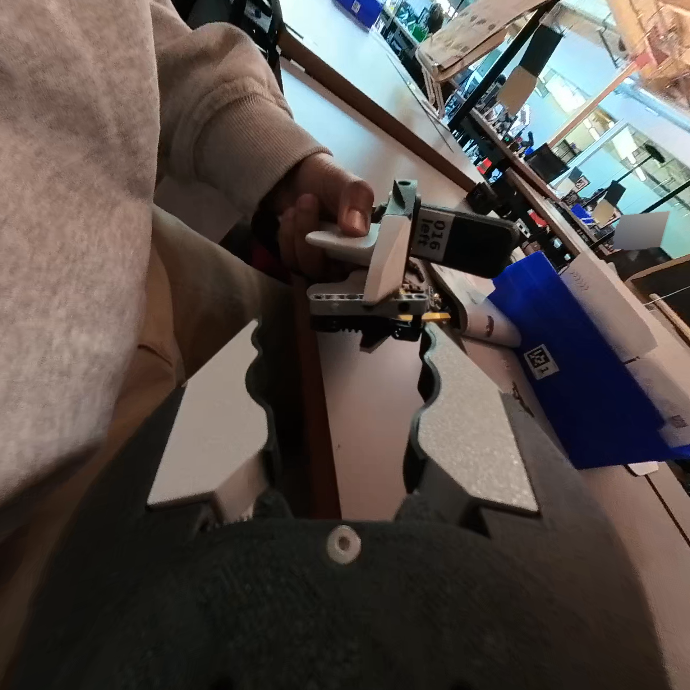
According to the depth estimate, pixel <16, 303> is 8.8 cm from the camera.
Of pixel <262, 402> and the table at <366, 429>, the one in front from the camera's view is pixel <262, 402>.
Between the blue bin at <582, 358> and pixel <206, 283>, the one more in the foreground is pixel <206, 283>.
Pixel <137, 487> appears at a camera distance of 6.2 cm.
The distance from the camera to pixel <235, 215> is 55.8 cm.
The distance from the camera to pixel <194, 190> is 64.0 cm.
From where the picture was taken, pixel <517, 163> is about 218.7 cm away.
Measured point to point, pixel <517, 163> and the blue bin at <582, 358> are 251.9 cm apart.
